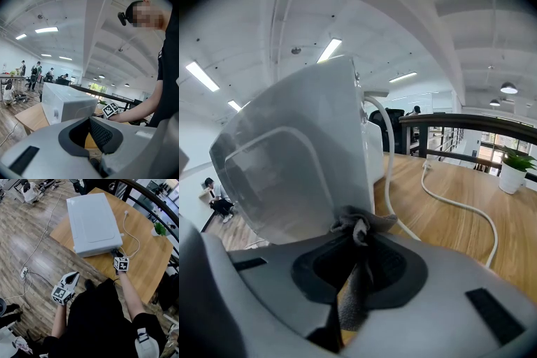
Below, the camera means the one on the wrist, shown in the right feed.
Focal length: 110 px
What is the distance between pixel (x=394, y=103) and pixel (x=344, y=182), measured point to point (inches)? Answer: 230.9 in
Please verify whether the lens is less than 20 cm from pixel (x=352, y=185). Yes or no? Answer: Yes
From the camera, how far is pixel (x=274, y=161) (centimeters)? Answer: 10.7 cm
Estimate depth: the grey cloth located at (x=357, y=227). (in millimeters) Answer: 96 mm
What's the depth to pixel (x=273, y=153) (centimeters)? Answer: 10.4 cm
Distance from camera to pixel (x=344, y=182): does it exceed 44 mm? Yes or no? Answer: Yes
